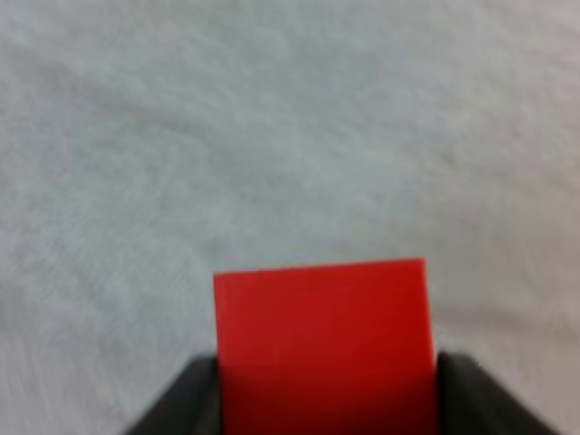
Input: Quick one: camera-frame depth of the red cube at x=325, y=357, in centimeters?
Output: 10.8cm
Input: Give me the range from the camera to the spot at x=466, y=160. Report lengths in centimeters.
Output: 39.3cm
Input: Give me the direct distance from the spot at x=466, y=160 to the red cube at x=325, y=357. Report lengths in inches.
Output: 12.3in
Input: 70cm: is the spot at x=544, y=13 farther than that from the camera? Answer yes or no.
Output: No
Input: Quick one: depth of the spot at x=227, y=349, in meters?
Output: 0.109m
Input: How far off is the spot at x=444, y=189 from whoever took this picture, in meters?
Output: 0.391m
